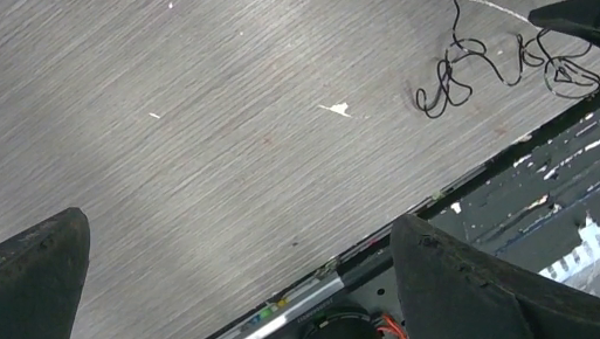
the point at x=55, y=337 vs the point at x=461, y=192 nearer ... the point at x=55, y=337
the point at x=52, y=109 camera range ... 301 mm
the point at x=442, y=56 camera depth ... 343 mm
